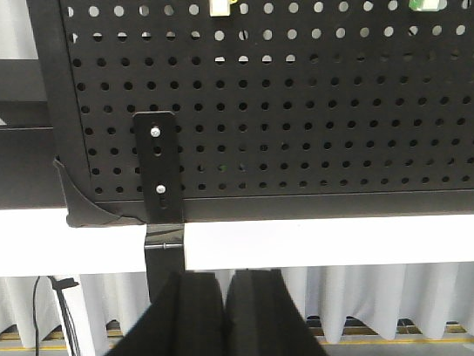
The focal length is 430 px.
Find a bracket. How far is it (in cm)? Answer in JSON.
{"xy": [153, 126], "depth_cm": 31.5}
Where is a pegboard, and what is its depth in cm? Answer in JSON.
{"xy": [297, 98], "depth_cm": 31.5}
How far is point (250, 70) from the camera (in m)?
0.306
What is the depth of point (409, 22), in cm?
28.6
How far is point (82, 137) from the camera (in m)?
0.320
